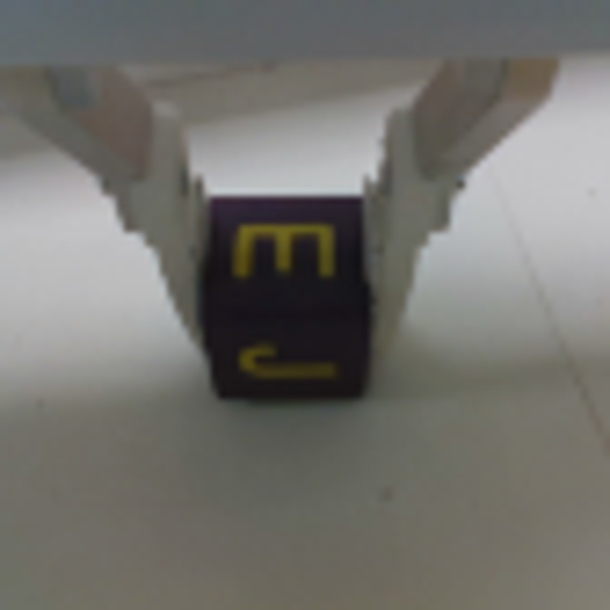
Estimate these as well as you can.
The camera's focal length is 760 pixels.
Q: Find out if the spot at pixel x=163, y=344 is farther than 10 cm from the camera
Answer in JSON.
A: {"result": true}
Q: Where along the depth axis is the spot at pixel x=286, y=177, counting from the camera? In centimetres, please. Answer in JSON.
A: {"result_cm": 21.6}
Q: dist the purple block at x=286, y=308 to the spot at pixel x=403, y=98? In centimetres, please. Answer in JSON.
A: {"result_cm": 9.9}
